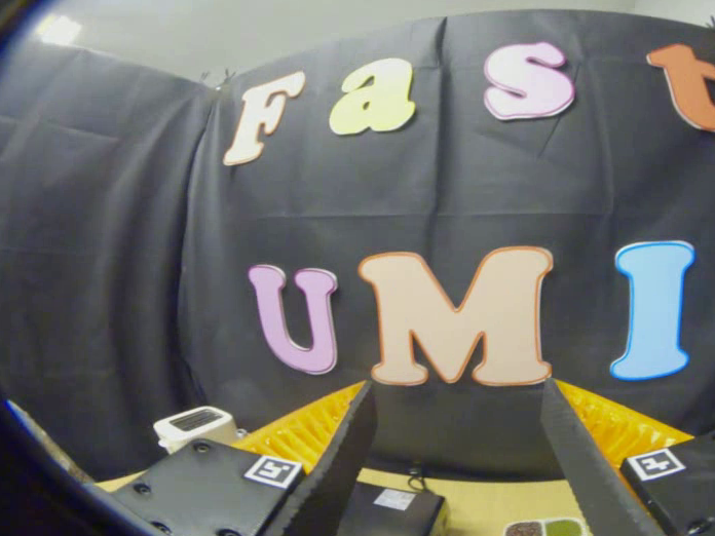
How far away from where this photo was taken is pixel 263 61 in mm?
961

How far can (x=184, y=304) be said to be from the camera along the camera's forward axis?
3.152ft

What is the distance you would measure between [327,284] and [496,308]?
1.192 ft

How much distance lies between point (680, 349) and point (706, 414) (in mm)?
213

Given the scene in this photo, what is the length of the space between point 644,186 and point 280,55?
45.88 inches

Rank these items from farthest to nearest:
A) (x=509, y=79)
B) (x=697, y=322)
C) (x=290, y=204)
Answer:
(x=290, y=204) → (x=509, y=79) → (x=697, y=322)

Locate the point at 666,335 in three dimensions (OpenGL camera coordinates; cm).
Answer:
(52.4, -15.3, -39.6)

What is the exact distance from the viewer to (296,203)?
2.606 feet

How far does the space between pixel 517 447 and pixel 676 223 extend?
59.8 cm

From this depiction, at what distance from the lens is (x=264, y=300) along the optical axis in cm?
86.0

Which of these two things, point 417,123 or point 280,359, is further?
point 280,359

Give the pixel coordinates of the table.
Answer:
(485, 526)

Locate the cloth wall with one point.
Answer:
[105, 279]

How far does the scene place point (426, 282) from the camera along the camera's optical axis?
0.615 m

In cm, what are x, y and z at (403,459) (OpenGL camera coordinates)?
(6.8, -52.3, -68.1)

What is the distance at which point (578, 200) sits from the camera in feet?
1.595

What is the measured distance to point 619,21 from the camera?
0.402 m

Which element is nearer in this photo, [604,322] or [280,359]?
[604,322]

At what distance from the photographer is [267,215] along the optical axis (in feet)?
2.766
